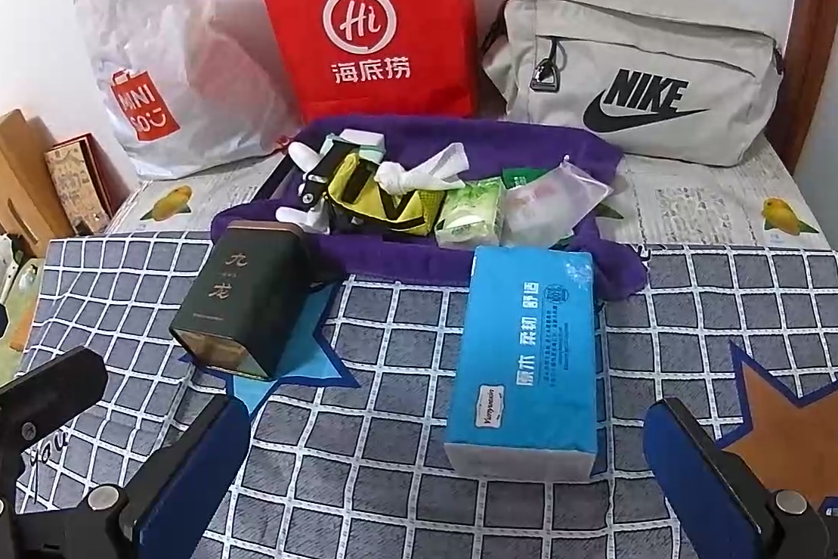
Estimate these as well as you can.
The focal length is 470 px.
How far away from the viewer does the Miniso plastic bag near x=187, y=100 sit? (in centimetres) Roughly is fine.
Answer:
I'd say 46 cm.
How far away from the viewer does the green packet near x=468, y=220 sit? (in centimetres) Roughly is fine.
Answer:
I'd say 40 cm.
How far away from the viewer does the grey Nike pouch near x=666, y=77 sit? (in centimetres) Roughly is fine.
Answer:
I'd say 44 cm.
